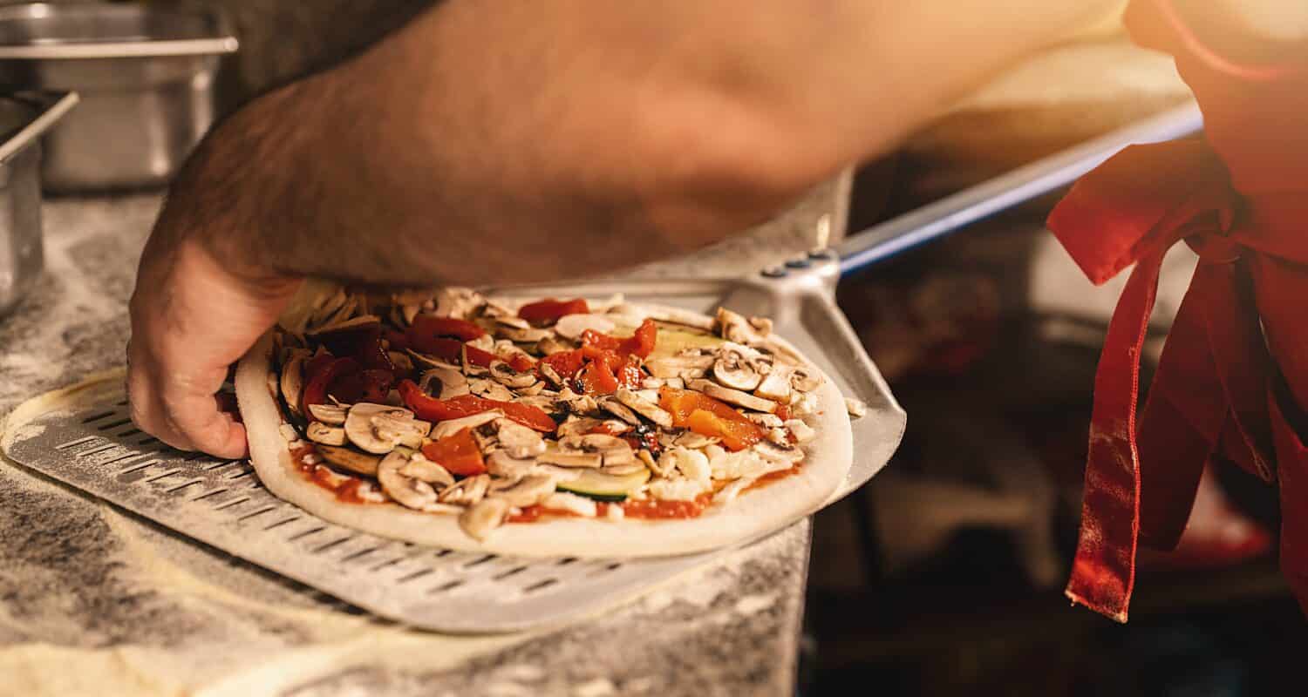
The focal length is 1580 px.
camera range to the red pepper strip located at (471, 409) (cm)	78.6
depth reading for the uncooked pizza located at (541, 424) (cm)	78.3
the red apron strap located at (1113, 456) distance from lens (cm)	79.0
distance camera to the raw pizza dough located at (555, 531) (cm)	71.1
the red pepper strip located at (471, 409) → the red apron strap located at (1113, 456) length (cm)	32.2
